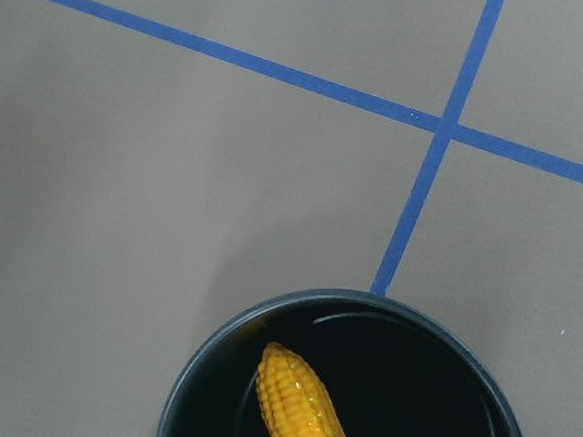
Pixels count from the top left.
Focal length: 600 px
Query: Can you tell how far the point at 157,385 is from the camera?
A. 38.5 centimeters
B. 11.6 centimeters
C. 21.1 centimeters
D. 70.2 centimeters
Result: A
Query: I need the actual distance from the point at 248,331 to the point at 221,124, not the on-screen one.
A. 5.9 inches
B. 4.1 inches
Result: A
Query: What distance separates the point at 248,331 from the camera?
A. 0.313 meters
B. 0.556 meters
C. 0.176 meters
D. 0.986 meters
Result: A
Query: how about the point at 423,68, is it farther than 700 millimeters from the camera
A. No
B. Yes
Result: A
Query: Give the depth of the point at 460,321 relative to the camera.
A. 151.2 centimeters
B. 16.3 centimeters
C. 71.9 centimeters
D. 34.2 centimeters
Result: D
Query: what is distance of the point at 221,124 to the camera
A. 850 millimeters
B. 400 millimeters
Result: B
